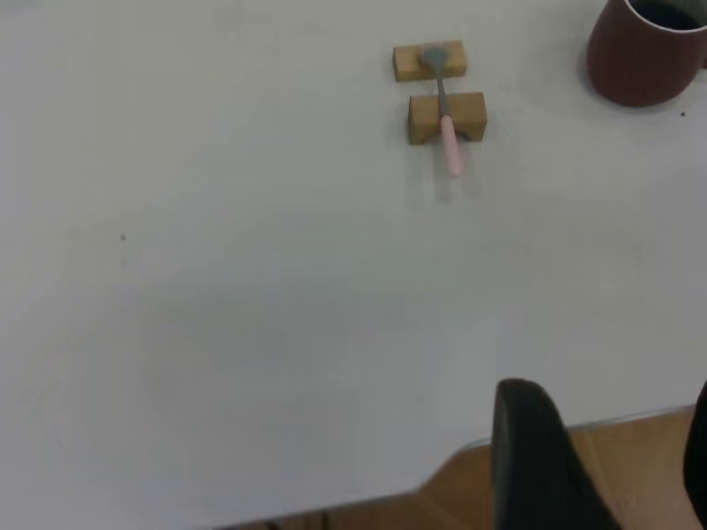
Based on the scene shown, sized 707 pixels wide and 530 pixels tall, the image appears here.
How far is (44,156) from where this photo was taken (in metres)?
0.581

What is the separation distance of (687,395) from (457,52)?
13.60 inches

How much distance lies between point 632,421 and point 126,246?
40.0 cm

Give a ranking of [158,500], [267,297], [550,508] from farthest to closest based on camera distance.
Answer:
[267,297], [158,500], [550,508]

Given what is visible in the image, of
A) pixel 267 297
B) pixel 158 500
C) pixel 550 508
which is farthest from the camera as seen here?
pixel 267 297

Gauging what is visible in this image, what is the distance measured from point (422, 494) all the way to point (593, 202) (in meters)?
0.273

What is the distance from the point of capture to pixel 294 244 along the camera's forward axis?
1.768 ft

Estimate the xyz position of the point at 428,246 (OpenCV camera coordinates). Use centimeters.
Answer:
(5.3, -2.1, 53.7)

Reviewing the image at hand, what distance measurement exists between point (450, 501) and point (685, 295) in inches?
9.41

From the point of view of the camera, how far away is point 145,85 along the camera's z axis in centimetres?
61.5

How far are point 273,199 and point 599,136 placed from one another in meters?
0.284

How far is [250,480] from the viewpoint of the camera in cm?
45.7

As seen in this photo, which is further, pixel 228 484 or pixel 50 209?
pixel 50 209

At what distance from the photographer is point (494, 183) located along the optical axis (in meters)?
0.564

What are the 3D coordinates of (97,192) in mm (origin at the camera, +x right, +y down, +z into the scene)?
(-217, -67, 563)

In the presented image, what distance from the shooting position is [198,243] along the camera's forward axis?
540 millimetres

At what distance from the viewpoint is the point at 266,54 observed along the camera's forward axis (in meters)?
0.631

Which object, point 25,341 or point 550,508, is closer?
point 550,508

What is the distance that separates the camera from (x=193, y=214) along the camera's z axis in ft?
1.812

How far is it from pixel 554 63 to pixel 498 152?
116mm

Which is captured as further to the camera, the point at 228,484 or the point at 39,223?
the point at 39,223

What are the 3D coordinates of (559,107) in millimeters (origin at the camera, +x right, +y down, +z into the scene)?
(175, -146, 600)

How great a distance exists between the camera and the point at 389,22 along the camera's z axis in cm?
64.8
